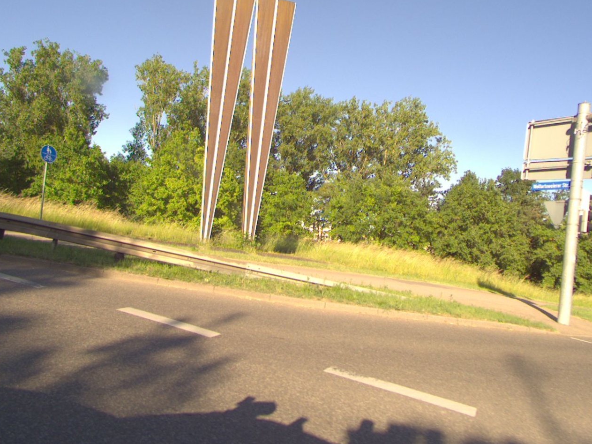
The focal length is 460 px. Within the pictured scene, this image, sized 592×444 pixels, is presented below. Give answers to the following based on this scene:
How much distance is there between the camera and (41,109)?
62.5 meters

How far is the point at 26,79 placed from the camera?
63453 millimetres

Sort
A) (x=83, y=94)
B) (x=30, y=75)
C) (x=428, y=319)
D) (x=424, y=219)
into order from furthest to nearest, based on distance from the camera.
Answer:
(x=83, y=94)
(x=30, y=75)
(x=424, y=219)
(x=428, y=319)

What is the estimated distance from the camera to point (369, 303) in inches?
351

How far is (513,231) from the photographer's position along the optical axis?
194 feet

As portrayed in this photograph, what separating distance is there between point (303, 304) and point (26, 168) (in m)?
59.4

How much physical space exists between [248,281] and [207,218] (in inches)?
490

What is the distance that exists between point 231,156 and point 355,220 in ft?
70.1

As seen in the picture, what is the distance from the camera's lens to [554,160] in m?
12.9

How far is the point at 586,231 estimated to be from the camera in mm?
11507

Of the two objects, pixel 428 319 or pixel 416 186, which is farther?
pixel 416 186

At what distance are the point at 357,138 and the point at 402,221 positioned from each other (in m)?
25.8

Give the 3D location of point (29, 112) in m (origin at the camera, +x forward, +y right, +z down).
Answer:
(67.73, -39.09, -15.44)

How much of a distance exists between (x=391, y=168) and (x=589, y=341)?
64552mm

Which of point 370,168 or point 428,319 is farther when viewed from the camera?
point 370,168

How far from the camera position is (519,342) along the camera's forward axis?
8182 mm

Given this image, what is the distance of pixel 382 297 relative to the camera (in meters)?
9.78

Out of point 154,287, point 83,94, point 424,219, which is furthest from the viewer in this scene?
point 83,94

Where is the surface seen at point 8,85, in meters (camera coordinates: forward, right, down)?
(67.10, -41.73, -19.14)

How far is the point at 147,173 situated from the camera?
59.6 m

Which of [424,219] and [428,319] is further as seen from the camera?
[424,219]

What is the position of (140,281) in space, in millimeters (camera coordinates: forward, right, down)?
(8167, -2750, 1001)

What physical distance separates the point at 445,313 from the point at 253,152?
1441 centimetres
